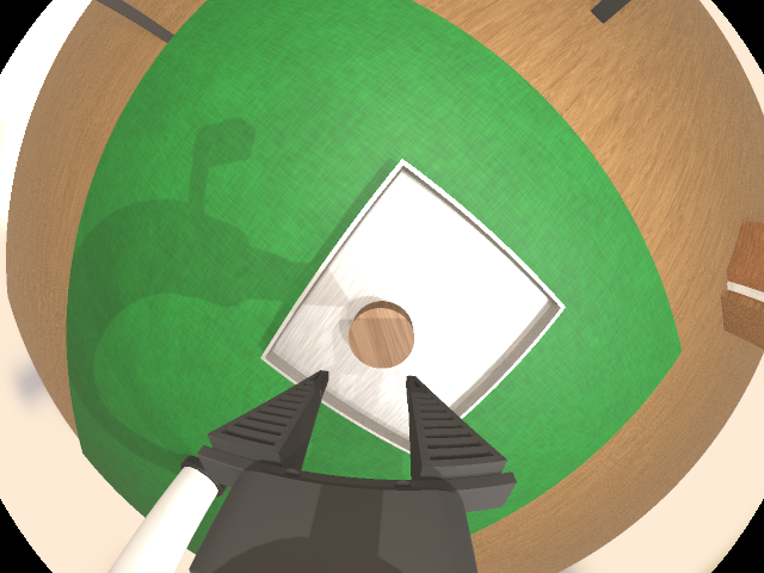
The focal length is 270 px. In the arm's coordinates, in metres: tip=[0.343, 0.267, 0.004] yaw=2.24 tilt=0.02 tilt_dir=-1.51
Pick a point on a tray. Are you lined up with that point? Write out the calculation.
Tray: pixel (438, 293)
Going straight down, the gripper lands at: (376, 331)
Offset right in the picture ≈ 0.051 m
Offset up in the picture ≈ 0.029 m
Picture right, in the arm's axes = (cos(yaw), sin(yaw)) = (cos(2.24), sin(2.24)) = (-0.620, 0.784)
Picture up, in the arm's axes = (-sin(yaw), cos(yaw)) = (-0.784, -0.620)
Move = offset right · picture right + offset up · picture up = 0.051 · (-0.620, 0.784) + 0.029 · (-0.784, -0.620) = (-0.054, 0.022) m
Target = tip + move = (0.343, 0.267) + (-0.054, 0.022) = (0.289, 0.289) m
Distance to move = √((-0.054)² + 0.022²) = 0.058 m
Lined up (within 0.02 m)? 0.058 ≥ 0.02, so no
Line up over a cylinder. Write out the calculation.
Cylinder: pixel (381, 334)
Going straight down, the gripper lands at: (376, 331)
Offset right in the picture ≈ 0.004 m
Offset up in the picture ≈ -0.003 m
Picture right, in the arm's axes = (cos(yaw), sin(yaw)) = (cos(2.24), sin(2.24)) = (-0.620, 0.784)
Picture up, in the arm's axes = (-sin(yaw), cos(yaw)) = (-0.784, -0.620)
Move = offset right · picture right + offset up · picture up = 0.004 · (-0.620, 0.784) + (-0.003) · (-0.784, -0.620) = (0.000, 0.005) m
Target = tip + move = (0.343, 0.267) + (0.000, 0.005) = (0.343, 0.272) m
Distance to move = √(0.000² + 0.005²) = 0.005 m
Lined up before moving (within 0.02 m)? 0.005 < 0.02, so yes
